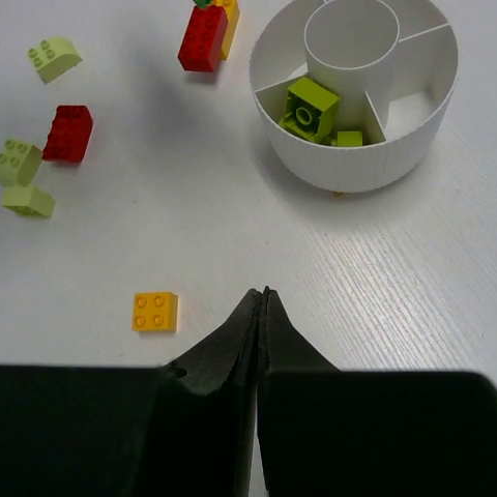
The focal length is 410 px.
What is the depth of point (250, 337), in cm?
10.0
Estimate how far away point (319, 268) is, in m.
0.34
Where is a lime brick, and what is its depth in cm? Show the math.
Location: (21, 157)
Endpoints: (6, 185), (27, 142)
Span in pixels = √((27 − 6)² + (185 − 142)²) = 48 px
Physical span ≈ 4.9 cm
Distance from the camera = focal length × physical span ÷ span in pixels = 410 × 4.9 ÷ 48 = 41.9 cm
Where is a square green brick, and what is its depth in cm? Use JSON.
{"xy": [27, 201], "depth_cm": 37.4}
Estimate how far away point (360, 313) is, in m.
0.33
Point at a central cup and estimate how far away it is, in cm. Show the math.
Location: (352, 35)
Endpoints: (308, 64), (391, 64)
Span in pixels = 391 − 308 = 83 px
Physical span ≈ 5.5 cm
Distance from the camera = focal length × physical span ÷ span in pixels = 410 × 5.5 ÷ 83 = 27.2 cm
